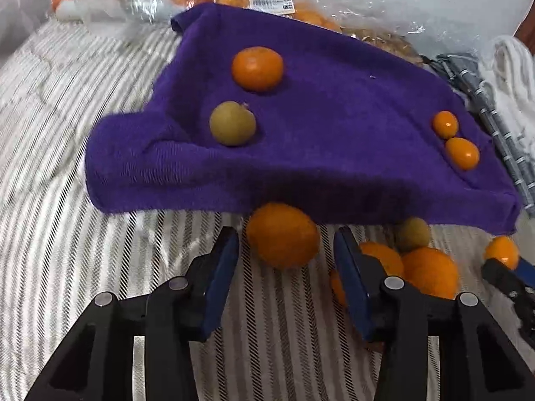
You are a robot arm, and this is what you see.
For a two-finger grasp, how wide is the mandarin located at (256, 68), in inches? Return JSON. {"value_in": 1.6}
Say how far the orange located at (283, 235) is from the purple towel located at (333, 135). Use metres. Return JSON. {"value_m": 0.109}
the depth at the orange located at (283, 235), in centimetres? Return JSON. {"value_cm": 11.5}
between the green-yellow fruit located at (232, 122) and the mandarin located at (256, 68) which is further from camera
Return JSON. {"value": "mandarin"}
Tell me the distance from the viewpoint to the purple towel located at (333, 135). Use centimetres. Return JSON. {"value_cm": 20.1}
